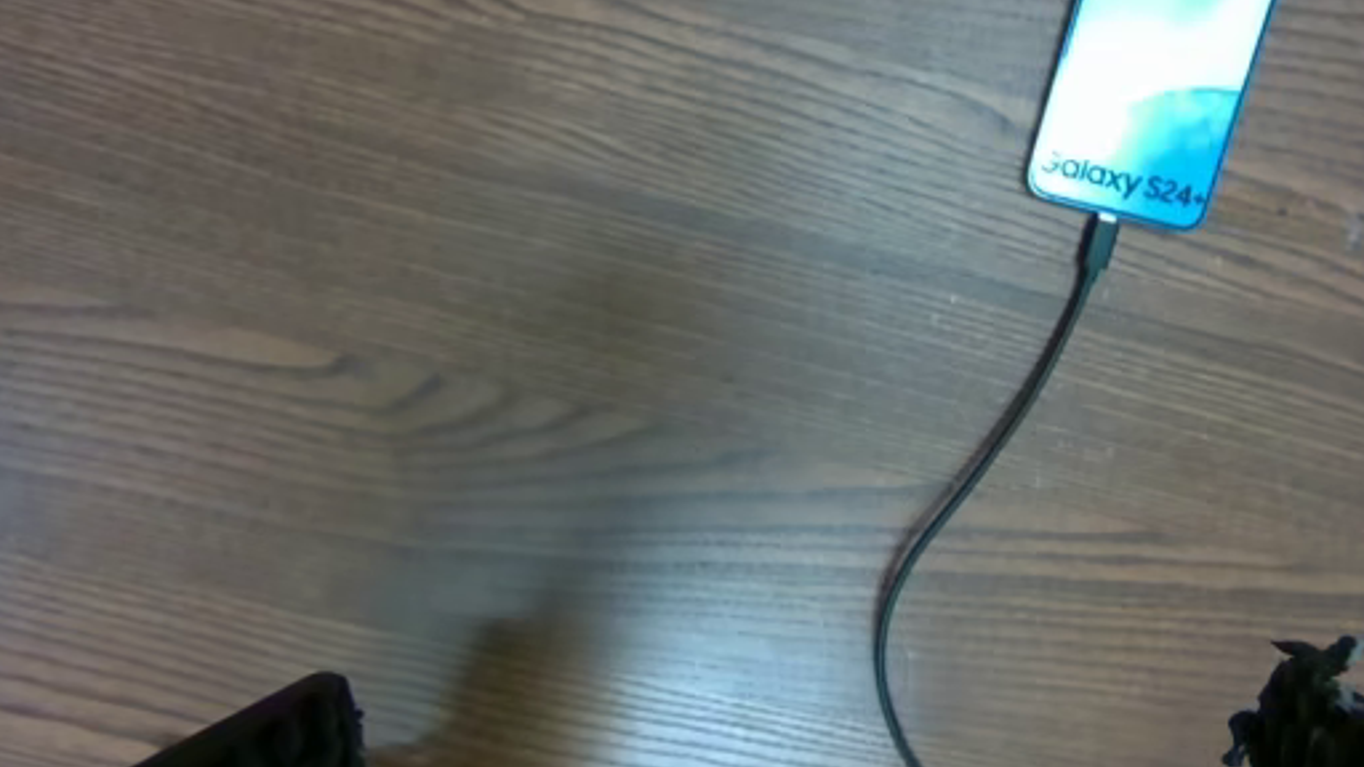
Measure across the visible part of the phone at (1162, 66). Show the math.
Real size ≈ 7.4 cm
Endpoints: (1067, 39), (1244, 90)
Size in the image = √((1244 - 1067)² + (90 - 39)²) = 184 px
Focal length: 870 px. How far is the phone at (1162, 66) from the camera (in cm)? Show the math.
Depth = focal length · real size / size in the image = 870 · 7.4 / 184 = 35.0 cm
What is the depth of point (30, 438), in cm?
36.5
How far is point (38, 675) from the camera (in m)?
0.390
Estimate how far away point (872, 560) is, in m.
0.387
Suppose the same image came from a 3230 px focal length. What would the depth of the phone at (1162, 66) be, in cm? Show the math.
Depth = focal length · real size / size in the image = 3230 · 7.4 / 184 = 129.9 cm
